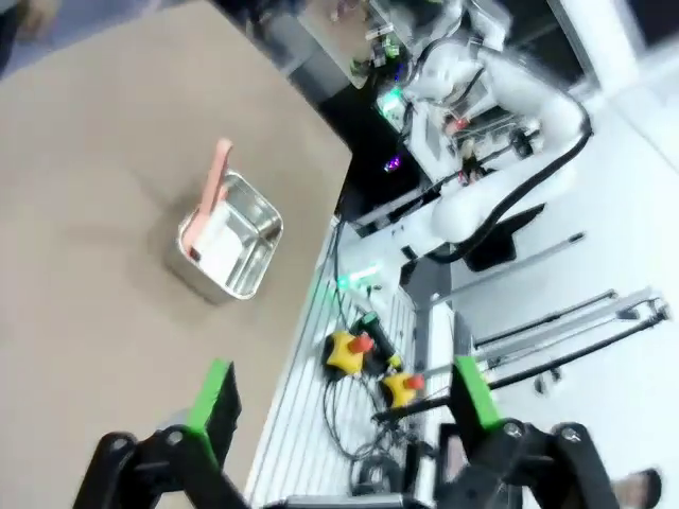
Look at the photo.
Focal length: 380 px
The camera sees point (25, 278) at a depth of 0.311 m.
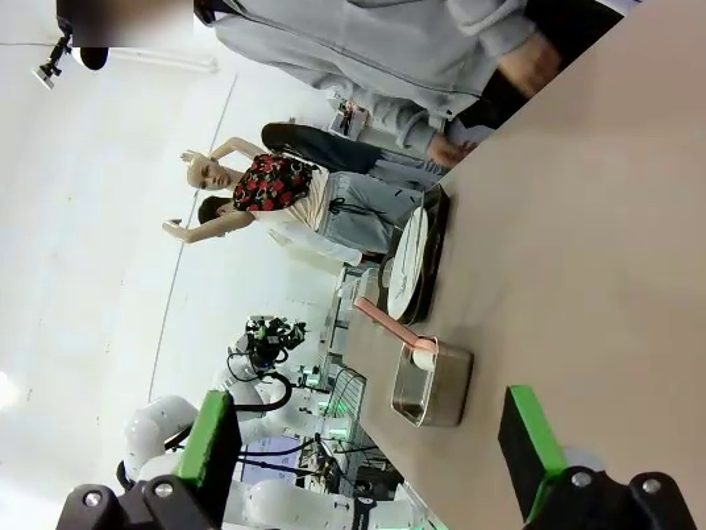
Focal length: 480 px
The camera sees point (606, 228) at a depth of 0.395 m.
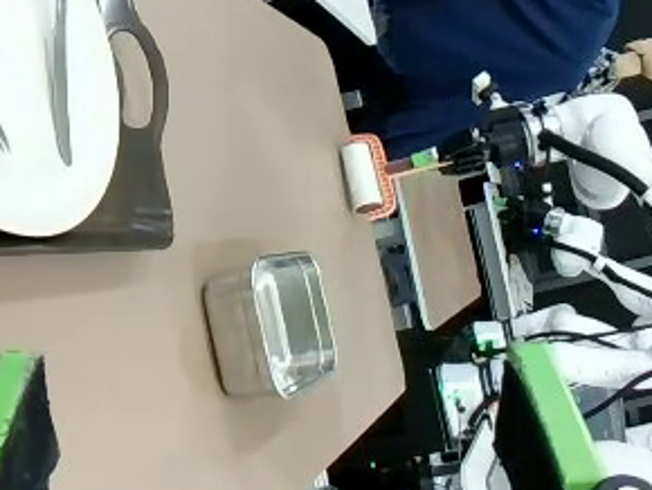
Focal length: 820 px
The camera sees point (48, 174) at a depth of 0.500 m.
